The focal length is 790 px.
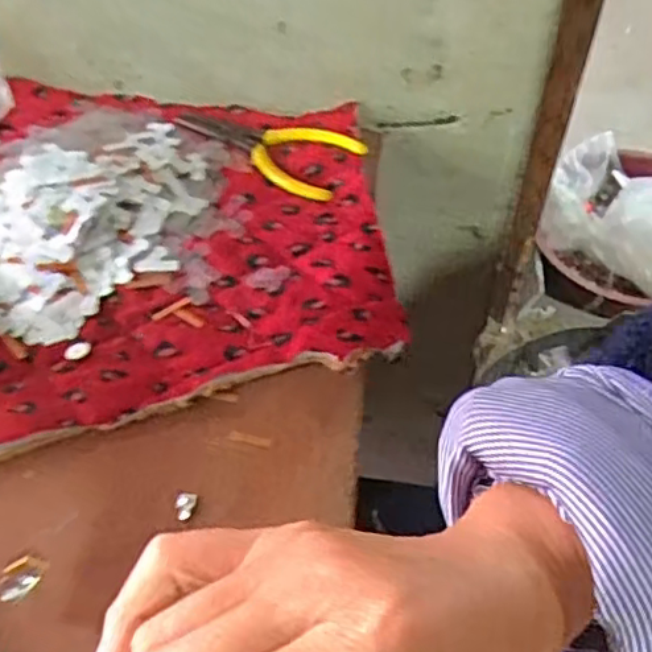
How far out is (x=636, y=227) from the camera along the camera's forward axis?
4.360ft

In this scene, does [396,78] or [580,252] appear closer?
[396,78]

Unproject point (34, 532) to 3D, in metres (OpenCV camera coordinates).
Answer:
(-0.131, 0.093, 0.351)

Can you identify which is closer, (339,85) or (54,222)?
(54,222)

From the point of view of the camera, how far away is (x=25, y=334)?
0.417 meters

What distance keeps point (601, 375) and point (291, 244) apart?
20.9 centimetres

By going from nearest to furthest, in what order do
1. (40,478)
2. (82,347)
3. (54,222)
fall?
1. (40,478)
2. (82,347)
3. (54,222)

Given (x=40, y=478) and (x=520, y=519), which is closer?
(x=520, y=519)

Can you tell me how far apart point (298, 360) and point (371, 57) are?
8.72 inches

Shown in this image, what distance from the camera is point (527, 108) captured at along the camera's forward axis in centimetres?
54.7

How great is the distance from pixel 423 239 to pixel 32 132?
0.953 feet

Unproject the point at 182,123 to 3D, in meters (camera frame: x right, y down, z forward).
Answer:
(-0.093, -0.131, 0.527)

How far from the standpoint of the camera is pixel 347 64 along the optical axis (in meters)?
0.521

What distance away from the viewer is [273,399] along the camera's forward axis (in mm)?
395

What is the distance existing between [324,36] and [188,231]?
154 millimetres

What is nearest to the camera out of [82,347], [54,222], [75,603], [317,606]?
[317,606]

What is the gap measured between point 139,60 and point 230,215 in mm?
133

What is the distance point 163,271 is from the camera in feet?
1.459

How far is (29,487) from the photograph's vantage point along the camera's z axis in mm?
364

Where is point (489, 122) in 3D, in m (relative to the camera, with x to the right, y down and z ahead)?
(0.111, -0.138, 0.550)

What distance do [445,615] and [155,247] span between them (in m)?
0.308

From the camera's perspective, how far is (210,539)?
0.238m

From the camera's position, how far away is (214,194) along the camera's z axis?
0.485m
